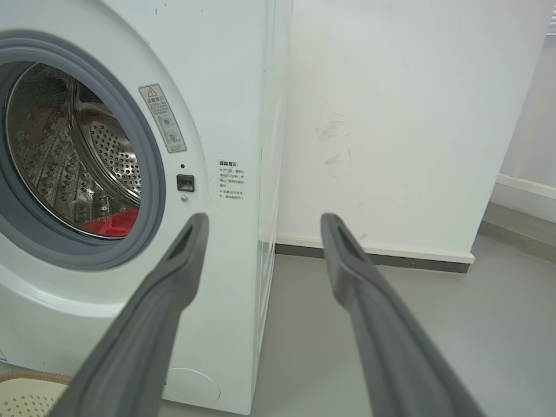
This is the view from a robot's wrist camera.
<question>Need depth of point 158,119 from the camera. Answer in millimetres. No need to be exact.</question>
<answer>~333 mm</answer>
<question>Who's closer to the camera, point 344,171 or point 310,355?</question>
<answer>point 310,355</answer>
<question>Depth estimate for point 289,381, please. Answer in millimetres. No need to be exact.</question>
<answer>~633 mm</answer>
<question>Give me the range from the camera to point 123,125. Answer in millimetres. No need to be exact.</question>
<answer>~337 mm</answer>
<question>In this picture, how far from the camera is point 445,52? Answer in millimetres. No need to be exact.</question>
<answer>~790 mm</answer>
